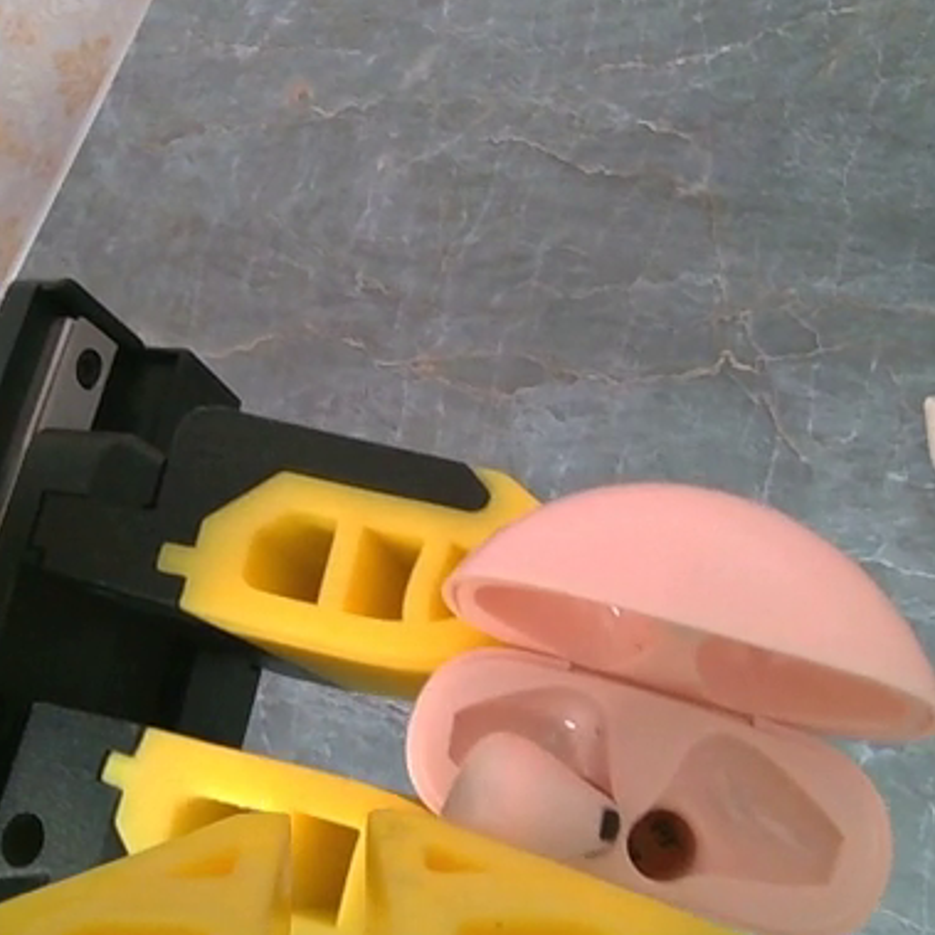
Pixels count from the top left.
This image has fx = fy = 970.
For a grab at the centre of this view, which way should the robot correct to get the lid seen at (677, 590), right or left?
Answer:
Right
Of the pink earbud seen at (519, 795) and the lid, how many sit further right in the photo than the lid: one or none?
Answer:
None
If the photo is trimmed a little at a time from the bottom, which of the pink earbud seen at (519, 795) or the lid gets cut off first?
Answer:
The pink earbud
